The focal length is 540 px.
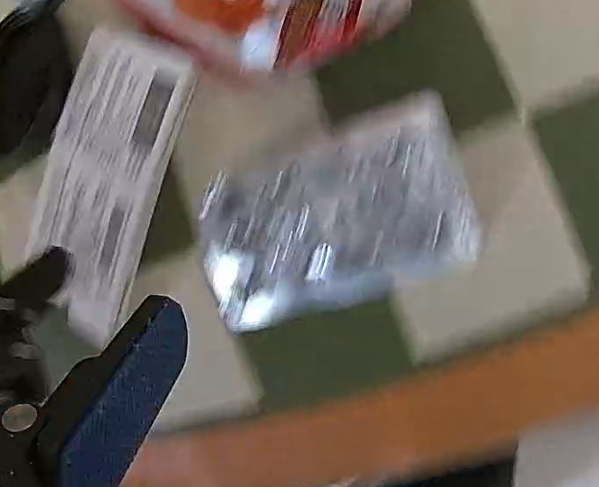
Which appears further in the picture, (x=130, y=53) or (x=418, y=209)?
(x=130, y=53)

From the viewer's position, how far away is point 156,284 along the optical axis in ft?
0.849

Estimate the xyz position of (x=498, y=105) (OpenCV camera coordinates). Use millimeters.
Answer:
(77, -53, 196)

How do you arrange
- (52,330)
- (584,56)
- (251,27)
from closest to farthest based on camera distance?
1. (584,56)
2. (251,27)
3. (52,330)

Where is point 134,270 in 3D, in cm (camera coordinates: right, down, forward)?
(-8.2, 1.5, 26.1)

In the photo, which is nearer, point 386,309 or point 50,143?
point 386,309

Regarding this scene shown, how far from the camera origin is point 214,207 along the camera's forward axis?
24.4 cm

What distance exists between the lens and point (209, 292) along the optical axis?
0.248 meters

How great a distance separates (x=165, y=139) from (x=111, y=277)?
7.5 centimetres

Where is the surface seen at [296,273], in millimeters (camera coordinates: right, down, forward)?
(-1, 13, 231)

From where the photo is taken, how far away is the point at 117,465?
0.095 metres

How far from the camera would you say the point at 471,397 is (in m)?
0.210

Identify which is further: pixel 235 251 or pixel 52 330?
pixel 52 330

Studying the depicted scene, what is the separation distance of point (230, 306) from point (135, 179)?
75 mm

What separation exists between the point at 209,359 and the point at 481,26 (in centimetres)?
19.1

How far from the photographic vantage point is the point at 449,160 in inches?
8.05

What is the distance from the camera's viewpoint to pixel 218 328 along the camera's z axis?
0.815ft

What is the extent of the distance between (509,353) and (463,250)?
0.046m

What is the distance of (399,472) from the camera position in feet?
0.735

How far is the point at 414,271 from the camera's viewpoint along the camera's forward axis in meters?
0.214

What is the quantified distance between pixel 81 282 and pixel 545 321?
8.81 inches

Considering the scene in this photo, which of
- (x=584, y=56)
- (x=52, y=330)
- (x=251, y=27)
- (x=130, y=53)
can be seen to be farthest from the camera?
(x=52, y=330)

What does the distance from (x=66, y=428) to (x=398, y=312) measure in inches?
6.18
